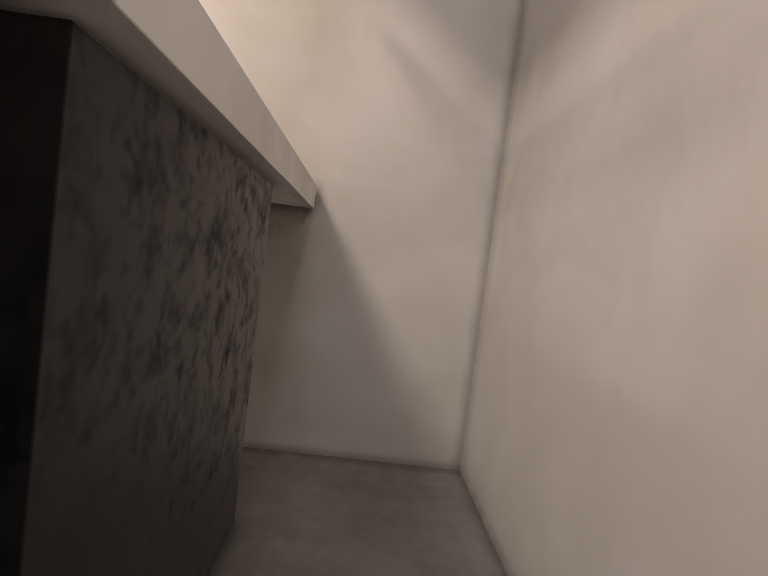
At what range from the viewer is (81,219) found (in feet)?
1.402

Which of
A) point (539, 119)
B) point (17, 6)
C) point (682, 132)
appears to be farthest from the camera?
point (539, 119)

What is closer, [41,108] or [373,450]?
[41,108]

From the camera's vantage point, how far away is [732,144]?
61.1cm

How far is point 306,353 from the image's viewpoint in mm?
1738

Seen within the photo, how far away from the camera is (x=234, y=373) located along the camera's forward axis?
41.78 inches

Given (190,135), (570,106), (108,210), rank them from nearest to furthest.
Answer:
(108,210), (190,135), (570,106)

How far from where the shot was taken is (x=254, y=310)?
3.889 feet

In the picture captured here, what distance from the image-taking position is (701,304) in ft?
2.070

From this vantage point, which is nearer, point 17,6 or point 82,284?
point 17,6

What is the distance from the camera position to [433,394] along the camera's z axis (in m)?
1.763

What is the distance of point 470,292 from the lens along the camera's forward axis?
1748 millimetres

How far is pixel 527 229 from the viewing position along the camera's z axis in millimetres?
1358

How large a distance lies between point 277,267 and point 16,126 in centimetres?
133.6

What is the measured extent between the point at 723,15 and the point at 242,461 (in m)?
1.614

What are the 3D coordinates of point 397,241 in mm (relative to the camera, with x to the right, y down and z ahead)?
(47, -160, 1729)

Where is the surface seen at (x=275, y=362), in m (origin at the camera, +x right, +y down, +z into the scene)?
(-0.375, 0.258, 1.735)

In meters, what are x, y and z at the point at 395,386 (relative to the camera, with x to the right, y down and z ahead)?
(0.040, 0.345, 1.756)

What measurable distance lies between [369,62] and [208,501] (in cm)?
140.7

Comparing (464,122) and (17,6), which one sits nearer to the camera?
(17,6)

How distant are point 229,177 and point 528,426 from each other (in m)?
0.850

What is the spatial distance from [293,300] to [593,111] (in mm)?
1095

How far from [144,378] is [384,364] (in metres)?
1.197
